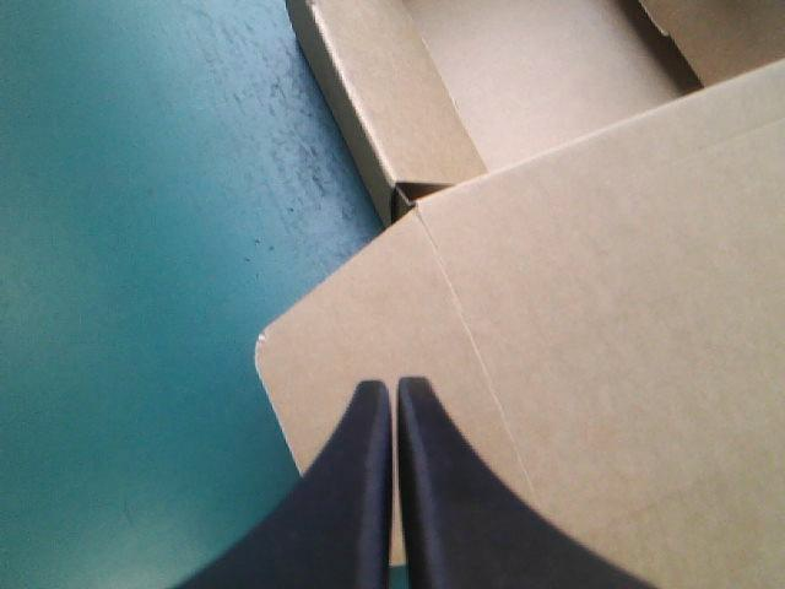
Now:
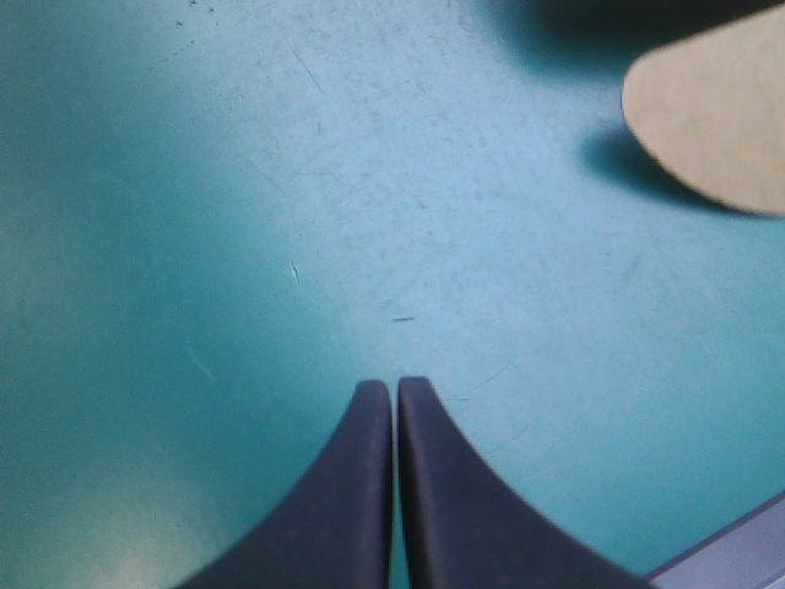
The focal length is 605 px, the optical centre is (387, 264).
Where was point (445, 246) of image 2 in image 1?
hidden
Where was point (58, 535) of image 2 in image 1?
out of view
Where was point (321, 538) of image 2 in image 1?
on the gripper
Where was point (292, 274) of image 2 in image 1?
hidden
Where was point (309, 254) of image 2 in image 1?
hidden
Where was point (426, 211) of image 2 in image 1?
hidden
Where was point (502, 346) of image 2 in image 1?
hidden
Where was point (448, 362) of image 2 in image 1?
hidden
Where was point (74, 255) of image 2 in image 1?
[173, 476]
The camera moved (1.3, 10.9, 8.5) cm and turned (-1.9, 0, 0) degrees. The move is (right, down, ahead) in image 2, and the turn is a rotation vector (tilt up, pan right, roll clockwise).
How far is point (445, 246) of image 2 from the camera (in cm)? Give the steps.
Same point in image 1: hidden, so can't triangulate
Estimated depth ≈ 25.7 cm
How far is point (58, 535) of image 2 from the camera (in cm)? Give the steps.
Same point in image 1: out of view, so can't triangulate
Estimated depth ≈ 22.6 cm
